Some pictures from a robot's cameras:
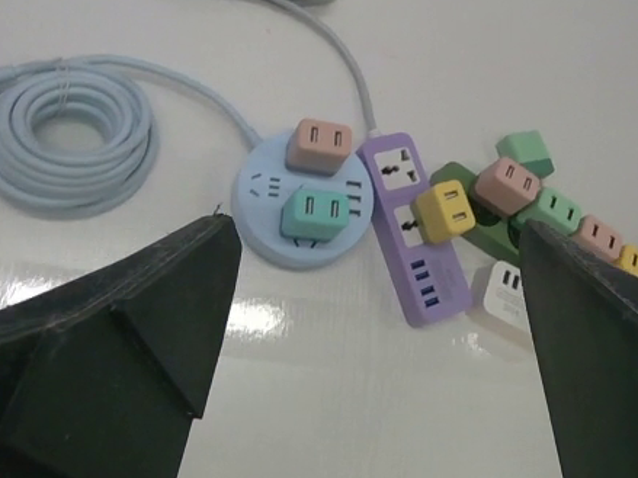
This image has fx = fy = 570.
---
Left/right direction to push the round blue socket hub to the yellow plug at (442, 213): right.
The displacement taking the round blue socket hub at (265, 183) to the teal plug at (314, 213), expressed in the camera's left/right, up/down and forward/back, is 4.3 cm to the right, 1.9 cm down and 3.6 cm back.
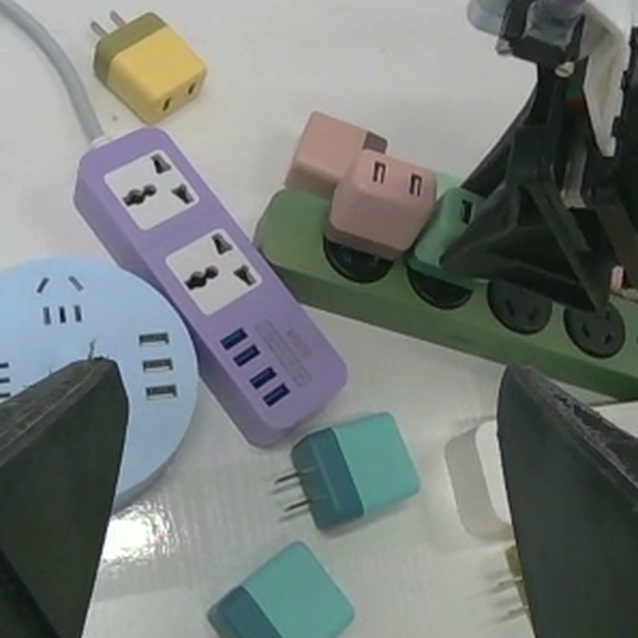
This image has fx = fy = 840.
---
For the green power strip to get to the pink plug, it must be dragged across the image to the left.
